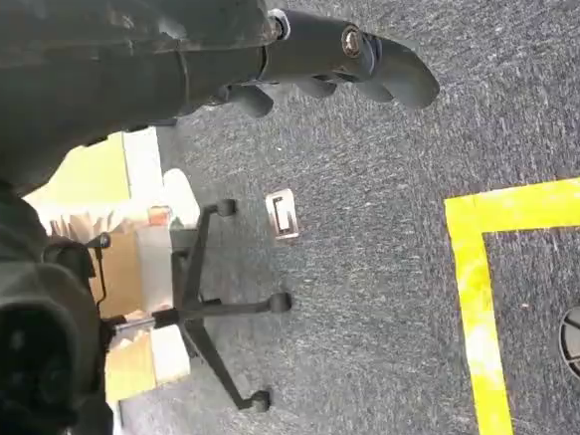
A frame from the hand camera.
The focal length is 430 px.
Which is further into the scene, the spot at pixel (x=210, y=431) or the spot at pixel (x=576, y=387)?
a. the spot at pixel (x=210, y=431)
b. the spot at pixel (x=576, y=387)
Answer: a.
Which is further into the scene, the spot at pixel (x=488, y=315) or the spot at pixel (x=236, y=325)?
a. the spot at pixel (x=236, y=325)
b. the spot at pixel (x=488, y=315)
Answer: a.
Which is further into the scene, the spot at pixel (x=484, y=416) or the spot at pixel (x=199, y=414)?
a. the spot at pixel (x=484, y=416)
b. the spot at pixel (x=199, y=414)
Answer: b.
How far would I have to move to get from the spot at pixel (x=484, y=416) to the spot at pixel (x=542, y=373) in a straight line?
a. 22.0 cm
b. 11.7 cm
Answer: b.
Please report the distance between the lens and the spot at pixel (x=542, y=373).
a. 51.9 cm
b. 35.4 cm
Answer: a.
Tell me the distance between the spot at pixel (x=488, y=315) and the spot at pixel (x=199, y=414).
a. 29.4 cm
b. 110.2 cm
c. 56.9 cm
d. 15.2 cm
Answer: b.
